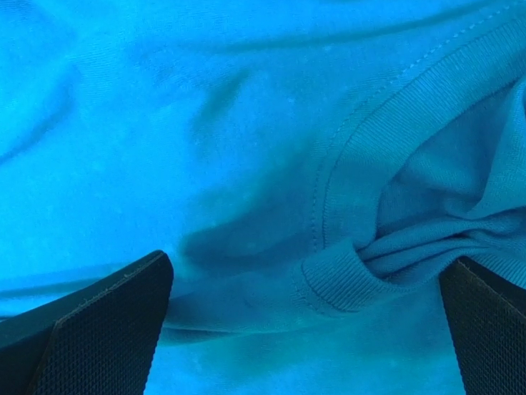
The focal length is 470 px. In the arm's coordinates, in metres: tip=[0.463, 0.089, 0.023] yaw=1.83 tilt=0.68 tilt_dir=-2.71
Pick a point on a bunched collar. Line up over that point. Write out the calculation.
Bunched collar: pixel (419, 133)
Where the gripper would land: (303, 263)
Error right in the image ≈ 0.036 m
Error up in the image ≈ 0.041 m
Image right, in the arm's axes = (cos(yaw), sin(yaw)) = (cos(1.83), sin(1.83)) = (-0.256, 0.967)
Image up, in the arm's axes = (-sin(yaw), cos(yaw)) = (-0.967, -0.256)
Move = error right · image right + error up · image up = 0.036 · (-0.256, 0.967) + 0.041 · (-0.967, -0.256) = (-0.049, 0.024) m
Target = tip + move = (0.463, 0.089) + (-0.049, 0.024) = (0.414, 0.113) m
Length of the move = √((-0.049)² + 0.024²) = 0.055 m
Already lined up (within 0.02 m)? 0.055 ≥ 0.02, so no
